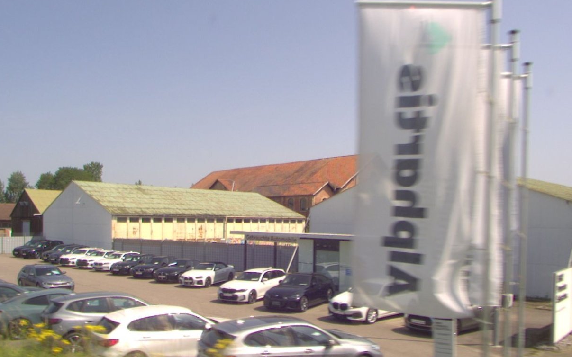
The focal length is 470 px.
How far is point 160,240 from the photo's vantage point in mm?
41936

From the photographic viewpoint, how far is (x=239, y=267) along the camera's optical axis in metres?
37.5

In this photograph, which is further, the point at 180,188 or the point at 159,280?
the point at 180,188

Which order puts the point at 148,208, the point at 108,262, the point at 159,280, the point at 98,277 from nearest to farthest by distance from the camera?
the point at 159,280 < the point at 98,277 < the point at 108,262 < the point at 148,208

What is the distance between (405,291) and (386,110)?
2089 mm

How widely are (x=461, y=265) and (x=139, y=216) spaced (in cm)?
4497

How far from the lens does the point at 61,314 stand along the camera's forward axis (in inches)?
466

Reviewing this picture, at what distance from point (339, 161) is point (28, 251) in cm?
5035

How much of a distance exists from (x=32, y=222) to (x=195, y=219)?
27001mm

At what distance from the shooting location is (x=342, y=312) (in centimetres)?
1726

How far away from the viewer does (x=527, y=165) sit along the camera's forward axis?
8.37 meters

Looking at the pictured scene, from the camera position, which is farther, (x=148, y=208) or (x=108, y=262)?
(x=148, y=208)

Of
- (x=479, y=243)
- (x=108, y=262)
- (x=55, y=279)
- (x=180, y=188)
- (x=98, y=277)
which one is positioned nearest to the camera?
(x=479, y=243)

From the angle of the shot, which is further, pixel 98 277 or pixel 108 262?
pixel 108 262

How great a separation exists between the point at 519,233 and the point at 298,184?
64.6 metres

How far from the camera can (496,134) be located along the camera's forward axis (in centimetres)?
689

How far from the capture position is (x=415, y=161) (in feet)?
18.6

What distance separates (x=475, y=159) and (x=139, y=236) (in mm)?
45227

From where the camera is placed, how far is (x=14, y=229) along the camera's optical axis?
2674 inches

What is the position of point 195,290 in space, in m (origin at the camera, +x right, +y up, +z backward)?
(-5.24, -6.23, -26.14)

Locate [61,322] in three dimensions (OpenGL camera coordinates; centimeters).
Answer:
(-598, -365, -1171)

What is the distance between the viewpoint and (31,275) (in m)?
24.2

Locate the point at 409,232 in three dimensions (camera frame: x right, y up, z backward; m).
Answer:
(1.49, -0.64, -5.74)
